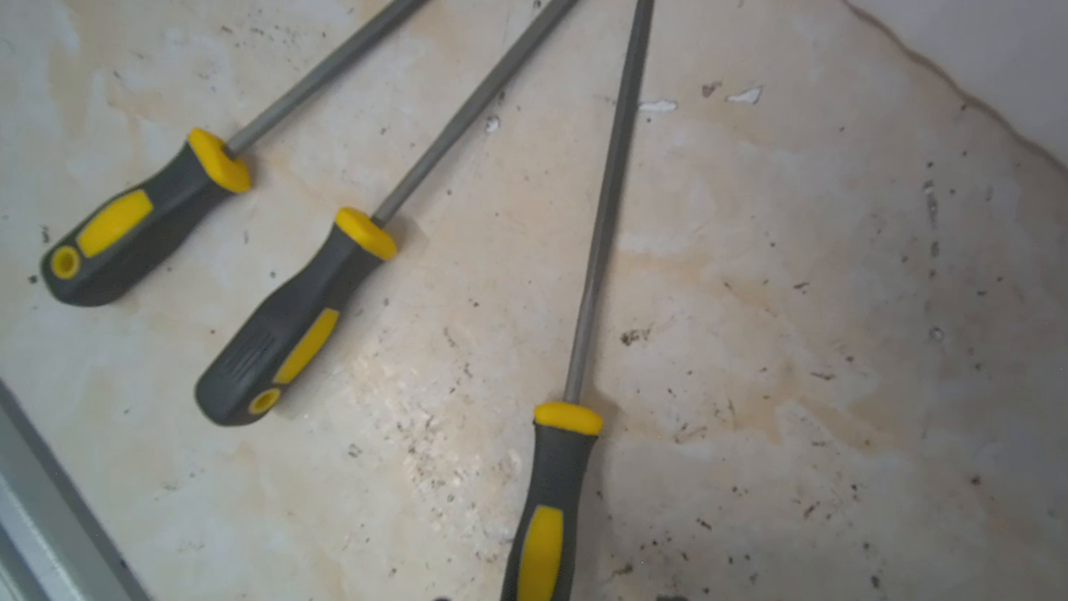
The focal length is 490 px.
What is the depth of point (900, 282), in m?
0.113
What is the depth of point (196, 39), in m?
0.140
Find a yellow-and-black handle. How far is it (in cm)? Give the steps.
Location: (290, 327)
Edge pixels: (212, 420), (375, 224)
Size in the image = √((375 − 212)² + (420 − 224)²) = 255 px
Actual size ≈ 5.9 cm
Depth = focal length × actual size / size in the image = 490 × 5.9 / 255 = 11.3 cm
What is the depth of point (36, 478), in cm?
14.5
